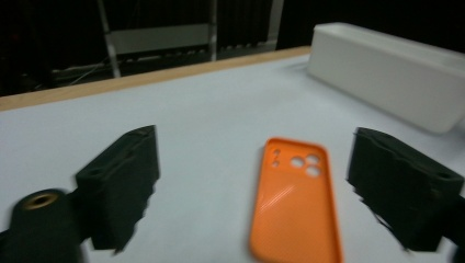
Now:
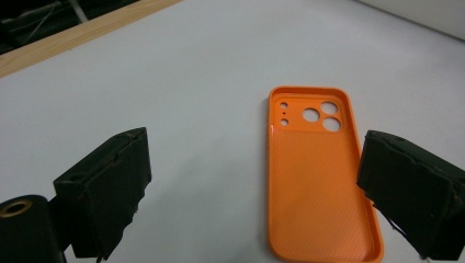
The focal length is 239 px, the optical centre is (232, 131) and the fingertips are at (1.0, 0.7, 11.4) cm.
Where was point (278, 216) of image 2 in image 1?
[260, 228]
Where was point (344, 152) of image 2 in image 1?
[321, 192]
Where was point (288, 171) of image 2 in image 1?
[274, 199]
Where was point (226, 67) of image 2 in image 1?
[234, 121]
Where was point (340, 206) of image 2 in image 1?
[312, 227]
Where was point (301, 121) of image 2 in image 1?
[289, 165]
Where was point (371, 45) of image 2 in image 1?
[350, 122]
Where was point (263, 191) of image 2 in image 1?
[251, 211]
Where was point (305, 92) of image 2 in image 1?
[295, 144]
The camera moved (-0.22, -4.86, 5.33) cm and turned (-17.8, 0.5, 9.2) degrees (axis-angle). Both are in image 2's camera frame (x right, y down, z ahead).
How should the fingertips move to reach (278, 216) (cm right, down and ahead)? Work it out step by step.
Same point in image 1: (260, 228)
Lens distortion: small
With the camera's turn undone = (260, 228) rotated by (17.8, -0.5, -9.2) degrees = (264, 144)
Shift in y = 144 - 216 = -72 px
Pixels from centre = 144 - 131 = 13 px
Depth = (focal length × move down - pixels from centre × move ahead) / shift = (239 × (-4.86) - 13 × 5.33) / (-72) = (-1161.54 - 69.29) / (-72) = -1230.83 / (-72) = 17.1 cm
Right of the camera = (x - centre x) × depth / focal length = (278 - 232) × 17.1 / 239 = 3.3 cm
Down from the camera = (y - centre y) × depth / focal length = (216 - 131) × 17.1 / 239 = 6.1 cm
From the fingertips = (right, down, depth) - fingertips = (3.3, 6.1, 17.1) - (1.0, 0.7, 11.4) = (2.3, 5.4, 5.7) cm
Would the fingertips close on that exact spot? no
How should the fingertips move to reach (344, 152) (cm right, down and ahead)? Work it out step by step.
Same point in image 1: (321, 192)
Lens distortion: small
With the camera's turn undone = (321, 192) rotated by (17.8, -0.5, -9.2) degrees = (319, 102)
Shift in y = 102 - 152 = -50 px
Pixels from centre = 102 - 131 = -29 px
Depth = (focal length × move down - pixels from centre × move ahead) / shift = (239 × (-4.86) - (-29) × 5.33) / (-50) = (-1161.54 - (-154.57)) / (-50) = -1006.97 / (-50) = 20.1 cm
Right of the camera = (x - centre x) × depth / focal length = (344 - 232) × 20.1 / 239 = 9.4 cm
Down from the camera = (y - centre y) × depth / focal length = (152 - 131) × 20.1 / 239 = 1.8 cm
From the fingertips = (right, down, depth) - fingertips = (9.4, 1.8, 20.1) - (1.0, 0.7, 11.4) = (8.4, 1.1, 8.7) cm
Would the fingertips close on that exact spot? no
